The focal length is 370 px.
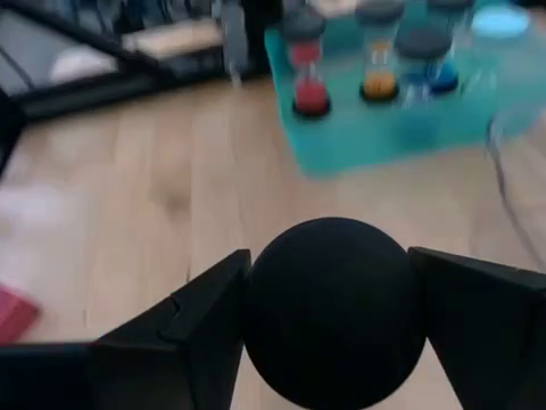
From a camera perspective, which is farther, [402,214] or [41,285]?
[41,285]

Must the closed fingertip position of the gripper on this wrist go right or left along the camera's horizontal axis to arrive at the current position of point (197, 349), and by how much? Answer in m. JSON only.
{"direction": "left", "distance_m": 0.031}

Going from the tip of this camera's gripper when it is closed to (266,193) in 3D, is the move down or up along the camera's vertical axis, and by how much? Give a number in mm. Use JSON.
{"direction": "up", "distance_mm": 29}

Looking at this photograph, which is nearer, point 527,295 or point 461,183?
point 527,295

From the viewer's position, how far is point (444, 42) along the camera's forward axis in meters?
0.287

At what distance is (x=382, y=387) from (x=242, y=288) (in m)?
0.041

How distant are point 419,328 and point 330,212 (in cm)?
24.5

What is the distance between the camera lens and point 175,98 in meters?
0.496

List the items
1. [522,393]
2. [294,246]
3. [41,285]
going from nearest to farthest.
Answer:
1. [522,393]
2. [294,246]
3. [41,285]

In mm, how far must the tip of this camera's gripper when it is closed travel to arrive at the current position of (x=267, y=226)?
230

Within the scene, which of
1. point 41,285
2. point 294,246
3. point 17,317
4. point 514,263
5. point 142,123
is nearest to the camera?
point 294,246

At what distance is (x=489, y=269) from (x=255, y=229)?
0.270 meters

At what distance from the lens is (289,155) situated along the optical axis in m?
0.387

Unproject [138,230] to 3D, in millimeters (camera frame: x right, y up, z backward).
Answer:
(-128, -24, -365)

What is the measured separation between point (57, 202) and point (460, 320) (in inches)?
17.15

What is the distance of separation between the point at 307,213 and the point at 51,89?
1.383ft

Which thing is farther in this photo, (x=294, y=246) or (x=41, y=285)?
(x=41, y=285)

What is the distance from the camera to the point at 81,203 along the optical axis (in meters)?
0.406

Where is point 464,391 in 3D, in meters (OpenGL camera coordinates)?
(0.041, -0.040, -0.076)

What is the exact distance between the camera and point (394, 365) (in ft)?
0.280

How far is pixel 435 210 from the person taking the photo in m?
0.310

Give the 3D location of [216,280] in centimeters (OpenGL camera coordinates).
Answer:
(-1.2, -1.7, -8.3)

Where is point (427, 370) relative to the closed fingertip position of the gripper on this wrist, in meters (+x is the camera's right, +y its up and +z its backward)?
(0.083, -0.091, -0.129)

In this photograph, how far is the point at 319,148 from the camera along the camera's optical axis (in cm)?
33.4

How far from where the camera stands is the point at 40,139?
1.634ft

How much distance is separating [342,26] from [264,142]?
0.596 ft

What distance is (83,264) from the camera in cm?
35.3
